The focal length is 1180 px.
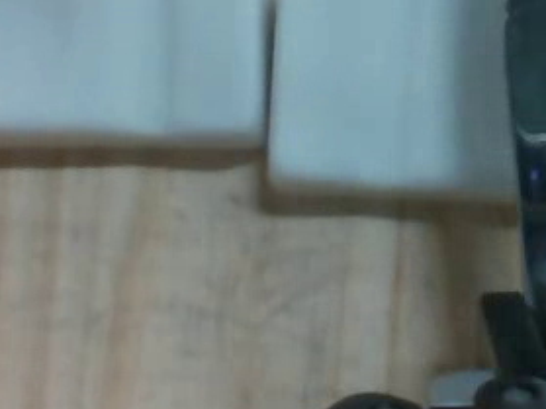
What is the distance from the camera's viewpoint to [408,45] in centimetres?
22.9

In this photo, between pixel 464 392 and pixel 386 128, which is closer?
pixel 464 392

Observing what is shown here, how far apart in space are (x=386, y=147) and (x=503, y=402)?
0.103 metres

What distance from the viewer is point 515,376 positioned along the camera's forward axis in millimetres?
144

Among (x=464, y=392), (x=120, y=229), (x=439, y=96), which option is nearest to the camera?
(x=464, y=392)

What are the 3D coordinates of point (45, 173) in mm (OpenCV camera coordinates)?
(-48, -7, 258)

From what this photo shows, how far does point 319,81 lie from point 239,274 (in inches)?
1.80

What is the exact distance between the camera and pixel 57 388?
0.251 metres

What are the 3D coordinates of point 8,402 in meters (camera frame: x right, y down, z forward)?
(-0.054, 0.040, 0.252)

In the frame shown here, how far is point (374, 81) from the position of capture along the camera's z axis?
9.06 inches

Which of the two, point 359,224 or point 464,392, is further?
point 359,224

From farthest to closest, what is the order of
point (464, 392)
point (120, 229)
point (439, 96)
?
point (120, 229) > point (439, 96) > point (464, 392)

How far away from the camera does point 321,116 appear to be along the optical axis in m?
0.232

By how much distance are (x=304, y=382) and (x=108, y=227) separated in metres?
0.053

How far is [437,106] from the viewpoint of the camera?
0.228 meters

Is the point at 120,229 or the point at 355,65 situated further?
the point at 120,229

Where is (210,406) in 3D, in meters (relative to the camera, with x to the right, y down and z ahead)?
(-0.013, 0.041, 0.246)

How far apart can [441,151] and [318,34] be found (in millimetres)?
34

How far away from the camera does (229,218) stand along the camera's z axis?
9.90 inches

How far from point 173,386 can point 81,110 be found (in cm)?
6.0

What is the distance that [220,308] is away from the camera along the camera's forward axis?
249mm

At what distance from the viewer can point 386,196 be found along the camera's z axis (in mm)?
235

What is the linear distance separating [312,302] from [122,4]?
2.84 inches
